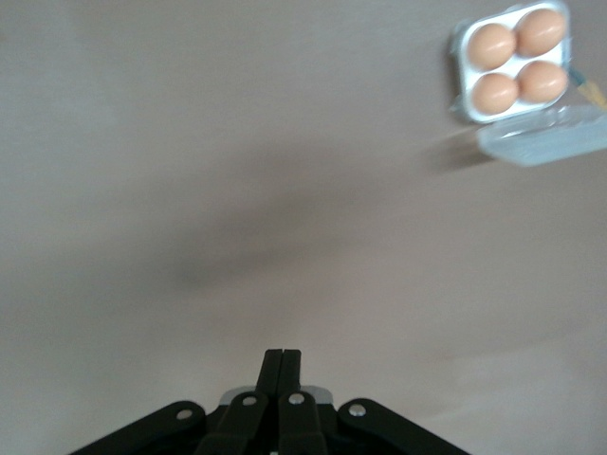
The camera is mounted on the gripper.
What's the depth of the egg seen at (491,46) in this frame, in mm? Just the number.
353
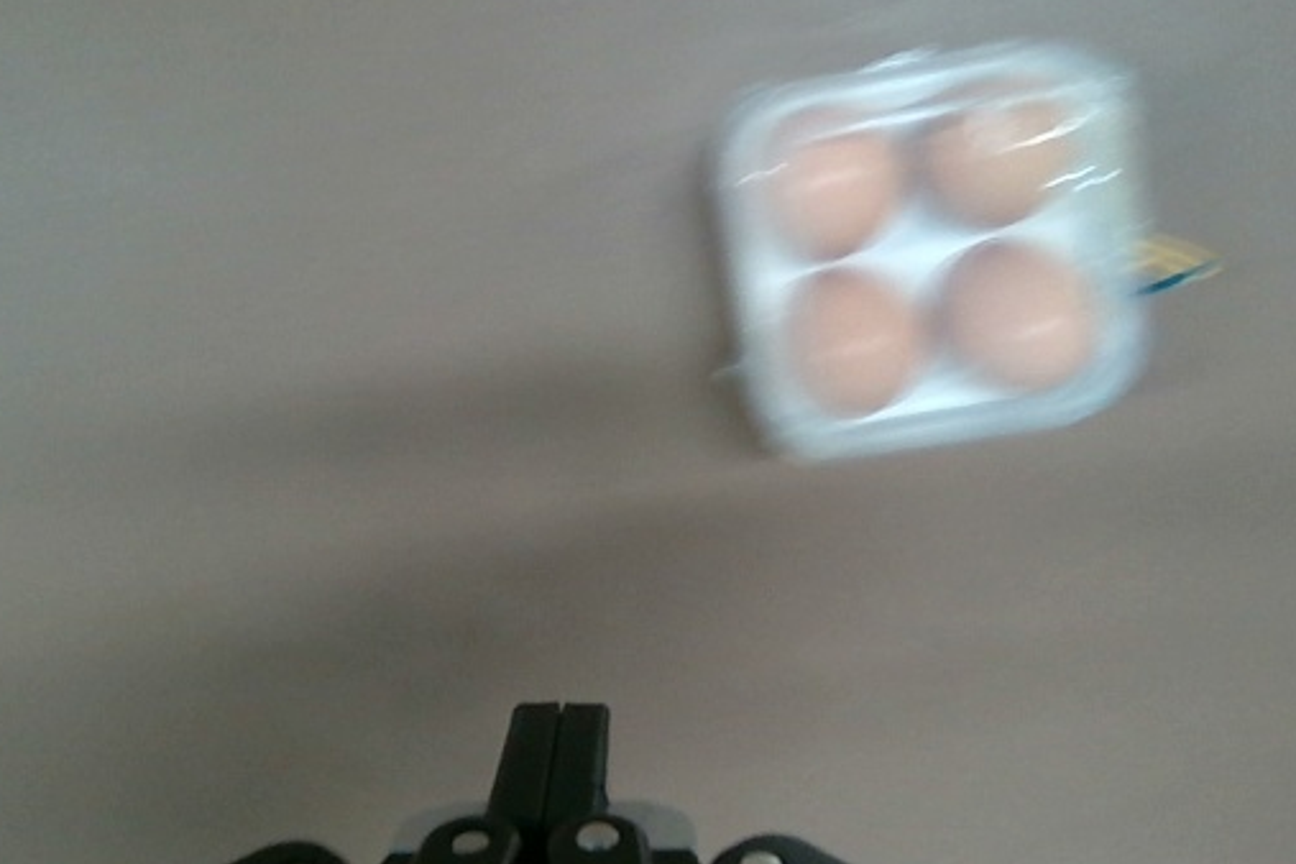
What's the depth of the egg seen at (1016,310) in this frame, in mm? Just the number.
261
